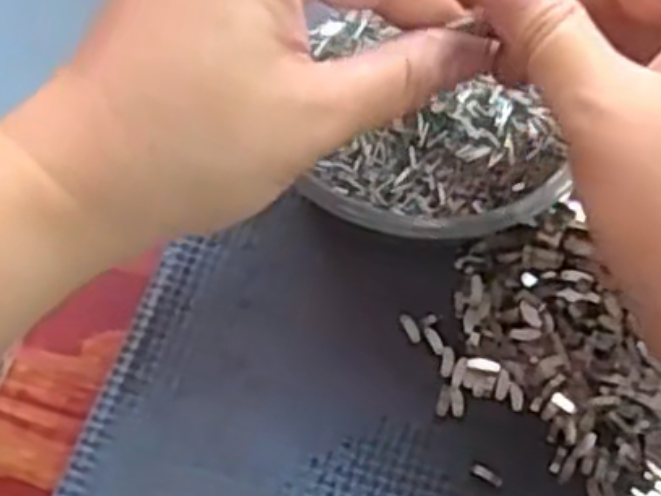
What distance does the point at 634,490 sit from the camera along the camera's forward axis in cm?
32.3

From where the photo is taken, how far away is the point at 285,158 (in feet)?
0.867

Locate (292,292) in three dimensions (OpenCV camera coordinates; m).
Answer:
(-0.012, 0.015, 0.355)

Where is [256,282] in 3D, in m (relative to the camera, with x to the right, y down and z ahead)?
(-0.024, 0.012, 0.357)

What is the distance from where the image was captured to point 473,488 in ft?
1.067

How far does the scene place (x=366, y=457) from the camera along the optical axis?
1.076ft

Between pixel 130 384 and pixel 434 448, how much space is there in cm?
9.8

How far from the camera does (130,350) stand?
0.344 meters

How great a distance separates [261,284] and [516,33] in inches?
4.89

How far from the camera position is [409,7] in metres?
0.286

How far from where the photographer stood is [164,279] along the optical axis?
0.356m

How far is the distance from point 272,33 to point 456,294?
0.126 m

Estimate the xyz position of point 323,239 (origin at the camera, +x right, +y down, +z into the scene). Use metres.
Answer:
(-0.002, -0.002, 0.360)

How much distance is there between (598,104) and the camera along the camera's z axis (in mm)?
257

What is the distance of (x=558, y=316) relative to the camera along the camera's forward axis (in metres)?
0.342
